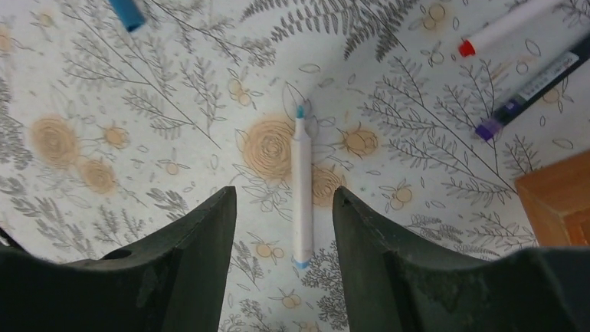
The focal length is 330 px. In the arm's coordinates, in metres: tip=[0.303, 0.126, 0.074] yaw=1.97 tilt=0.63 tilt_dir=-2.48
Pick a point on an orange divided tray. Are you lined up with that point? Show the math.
Orange divided tray: at (566, 194)
Going straight down, the gripper lands at: (303, 153)
Gap right in the picture ≈ 0.136 m
Gap up in the picture ≈ -0.007 m
Picture right, in the arm's axes = (cos(yaw), sin(yaw)) = (cos(1.97), sin(1.97)) = (-0.389, 0.921)
Picture up, in the arm's axes = (-sin(yaw), cos(yaw)) = (-0.921, -0.389)
Move = gap right * picture right + gap up * picture up = 0.136 * (-0.389, 0.921) + (-0.007) * (-0.921, -0.389) = (-0.046, 0.128) m
Goal = tip + move = (0.303, 0.126) + (-0.046, 0.128) = (0.257, 0.254) m
Length of the move = sqrt((-0.046)^2 + 0.128^2) = 0.136 m
Lined up (within 0.02 m)? 0.136 >= 0.02, so no
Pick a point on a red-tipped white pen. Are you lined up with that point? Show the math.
Red-tipped white pen: at (531, 10)
Going straight down, the gripper lands at: (303, 153)
Gap right in the picture ≈ 0.117 m
Gap up in the picture ≈ 0.082 m
Picture right, in the arm's axes = (cos(yaw), sin(yaw)) = (cos(1.97), sin(1.97)) = (-0.389, 0.921)
Picture up, in the arm's axes = (-sin(yaw), cos(yaw)) = (-0.921, -0.389)
Move = gap right * picture right + gap up * picture up = 0.117 * (-0.389, 0.921) + 0.082 * (-0.921, -0.389) = (-0.121, 0.076) m
Goal = tip + move = (0.303, 0.126) + (-0.121, 0.076) = (0.182, 0.202) m
Length of the move = sqrt((-0.121)^2 + 0.076^2) = 0.143 m
Lined up (within 0.02 m)? 0.143 >= 0.02, so no
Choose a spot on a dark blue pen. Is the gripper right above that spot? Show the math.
Dark blue pen: at (539, 83)
Going straight down, the gripper lands at: (303, 153)
Gap right in the picture ≈ 0.128 m
Gap up in the picture ≈ 0.045 m
Picture right, in the arm's axes = (cos(yaw), sin(yaw)) = (cos(1.97), sin(1.97)) = (-0.389, 0.921)
Picture up, in the arm's axes = (-sin(yaw), cos(yaw)) = (-0.921, -0.389)
Move = gap right * picture right + gap up * picture up = 0.128 * (-0.389, 0.921) + 0.045 * (-0.921, -0.389) = (-0.091, 0.100) m
Goal = tip + move = (0.303, 0.126) + (-0.091, 0.100) = (0.212, 0.226) m
Length of the move = sqrt((-0.091)^2 + 0.100^2) = 0.135 m
Lined up (within 0.02 m)? 0.135 >= 0.02, so no
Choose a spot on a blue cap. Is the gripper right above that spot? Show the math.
Blue cap: at (123, 4)
Going straight down, the gripper lands at: (303, 153)
Gap right in the picture ≈ -0.112 m
Gap up in the picture ≈ 0.092 m
Picture right, in the arm's axes = (cos(yaw), sin(yaw)) = (cos(1.97), sin(1.97)) = (-0.389, 0.921)
Picture up, in the arm's axes = (-sin(yaw), cos(yaw)) = (-0.921, -0.389)
Move = gap right * picture right + gap up * picture up = -0.112 * (-0.389, 0.921) + 0.092 * (-0.921, -0.389) = (-0.041, -0.139) m
Goal = tip + move = (0.303, 0.126) + (-0.041, -0.139) = (0.262, -0.013) m
Length of the move = sqrt((-0.041)^2 + (-0.139)^2) = 0.145 m
Lined up (within 0.02 m)? 0.145 >= 0.02, so no
